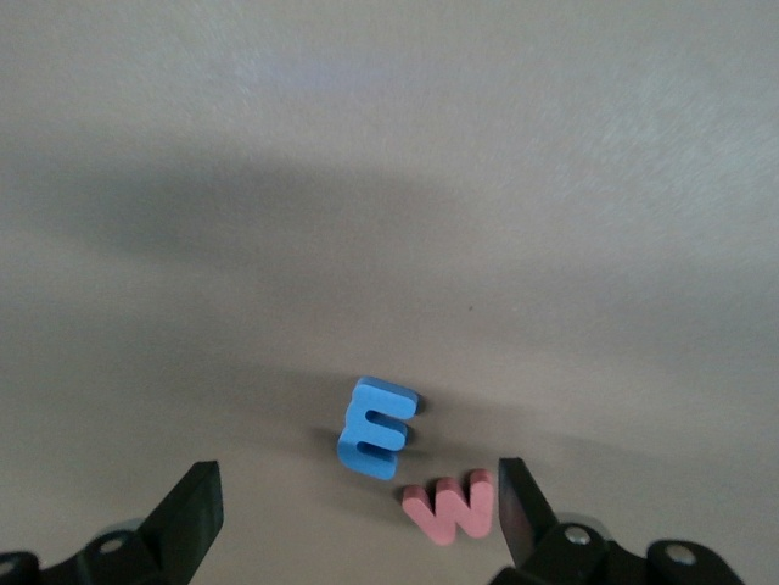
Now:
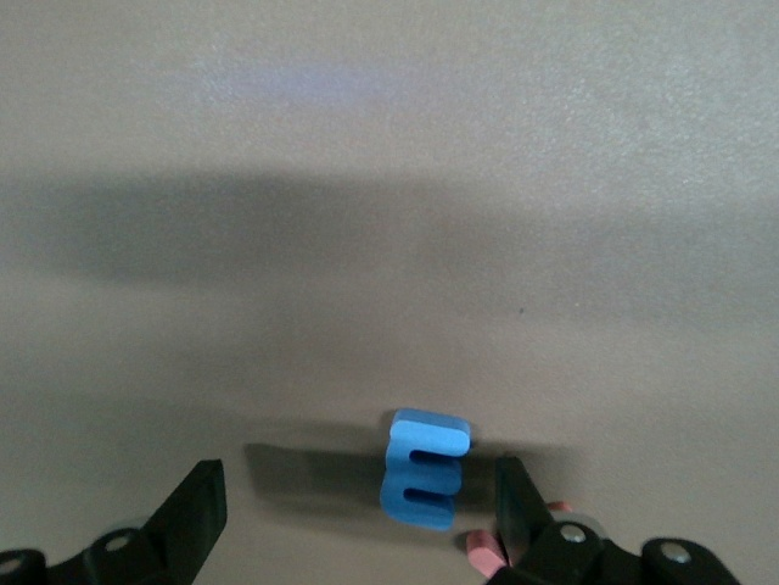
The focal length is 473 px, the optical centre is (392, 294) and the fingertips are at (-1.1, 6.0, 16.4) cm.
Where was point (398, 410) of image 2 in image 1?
[361, 376]
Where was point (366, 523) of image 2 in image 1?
[323, 467]
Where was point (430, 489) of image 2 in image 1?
[379, 444]
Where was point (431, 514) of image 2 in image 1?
[377, 466]
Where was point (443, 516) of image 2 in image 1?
[387, 468]
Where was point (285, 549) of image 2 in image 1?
[249, 479]
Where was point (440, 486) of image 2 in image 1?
[387, 443]
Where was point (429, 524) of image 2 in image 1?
[374, 473]
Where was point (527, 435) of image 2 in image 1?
[464, 408]
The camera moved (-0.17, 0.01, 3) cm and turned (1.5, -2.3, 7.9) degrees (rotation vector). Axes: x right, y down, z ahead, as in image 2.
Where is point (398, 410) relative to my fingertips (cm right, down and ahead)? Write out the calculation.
Match in image 1: (361, 376)
Lens distortion: small
With the camera's turn undone = (361, 376) rotated by (-1.5, 2.3, -7.9) degrees = (392, 391)
Disparity in y = 391 - 410 = -19 px
Pixels from centre = 391 - 294 = 97 px
Depth = (focal length * move down - pixels from centre * move ahead) / disparity = (473 * 0.01 - 97 * 3) / (-19) = (4.73 - 291) / (-19) = -286.27 / (-19) = 15.1 cm
Right of the camera = (x - centre x) * depth / focal length = (398 - 392) * 15.1 / 473 = 0.2 cm
Down from the camera = (y - centre y) * depth / focal length = (410 - 294) * 15.1 / 473 = 3.7 cm
From the fingertips = (right, down, depth) - fingertips = (0.2, 3.7, 15.1) - (-1.1, 6.0, 16.4) = (1.3, -2.3, -1.3) cm
Between the fingers? no
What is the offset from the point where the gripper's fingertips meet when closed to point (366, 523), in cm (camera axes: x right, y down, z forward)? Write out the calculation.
Match in image 1: (323, 467)
Lens distortion: small
With the camera's turn undone = (323, 467) rotated by (-1.5, 2.3, -7.9) degrees = (367, 487)
Disparity in y = 487 - 523 = -36 px
Pixels from centre = 487 - 294 = 193 px
Depth = (focal length * move down - pixels from centre * move ahead) / disparity = (473 * 0.01 - 193 * 3) / (-36) = (4.73 - 579) / (-36) = -574.27 / (-36) = 16.0 cm
Right of the camera = (x - centre x) * depth / focal length = (366 - 392) * 16.0 / 473 = -0.9 cm
Down from the camera = (y - centre y) * depth / focal length = (523 - 294) * 16.0 / 473 = 7.7 cm
From the fingertips = (right, down, depth) - fingertips = (-0.9, 7.7, 16.0) - (-1.1, 6.0, 16.4) = (0.2, 1.7, -0.4) cm
Between the fingers? maybe
